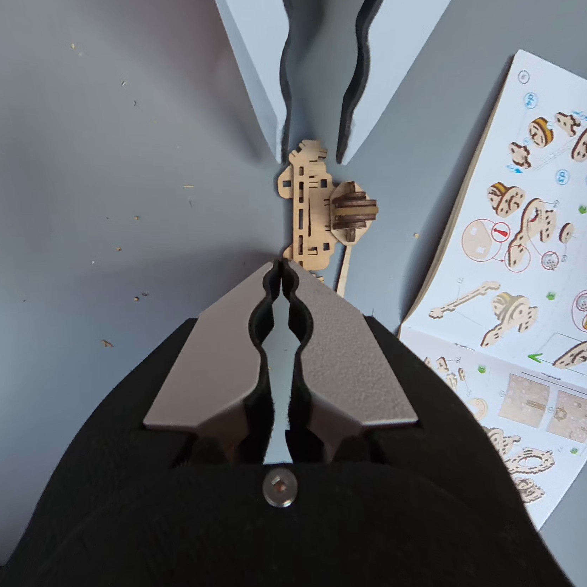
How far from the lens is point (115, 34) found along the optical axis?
0.436ft

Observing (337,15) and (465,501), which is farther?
(337,15)

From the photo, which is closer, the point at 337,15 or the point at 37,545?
the point at 37,545

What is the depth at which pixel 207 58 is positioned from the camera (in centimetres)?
13.8

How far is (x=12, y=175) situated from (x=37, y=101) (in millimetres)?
39

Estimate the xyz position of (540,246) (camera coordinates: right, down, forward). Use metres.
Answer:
(0.133, -0.025, 0.157)

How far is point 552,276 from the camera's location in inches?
6.29

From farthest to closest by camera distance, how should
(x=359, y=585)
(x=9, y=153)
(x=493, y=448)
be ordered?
(x=9, y=153)
(x=493, y=448)
(x=359, y=585)

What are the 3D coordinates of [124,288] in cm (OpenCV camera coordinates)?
(-9.3, -0.3, 15.4)

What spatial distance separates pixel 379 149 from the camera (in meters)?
0.152

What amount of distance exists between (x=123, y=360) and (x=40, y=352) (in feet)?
0.148

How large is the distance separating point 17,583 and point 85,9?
207 mm

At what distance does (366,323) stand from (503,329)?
11.9 centimetres

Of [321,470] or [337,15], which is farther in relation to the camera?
[337,15]

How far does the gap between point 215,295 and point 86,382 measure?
91mm

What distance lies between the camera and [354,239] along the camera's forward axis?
5.75 inches

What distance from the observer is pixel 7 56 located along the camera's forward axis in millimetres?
131

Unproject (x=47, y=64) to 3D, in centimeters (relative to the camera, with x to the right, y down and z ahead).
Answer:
(-12.0, -11.2, 13.3)

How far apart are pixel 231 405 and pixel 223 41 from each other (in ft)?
0.549

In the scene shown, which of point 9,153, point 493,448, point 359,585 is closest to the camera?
point 359,585

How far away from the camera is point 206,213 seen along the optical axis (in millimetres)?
151

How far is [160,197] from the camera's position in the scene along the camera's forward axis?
0.484 feet

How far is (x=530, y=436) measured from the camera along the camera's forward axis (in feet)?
0.594
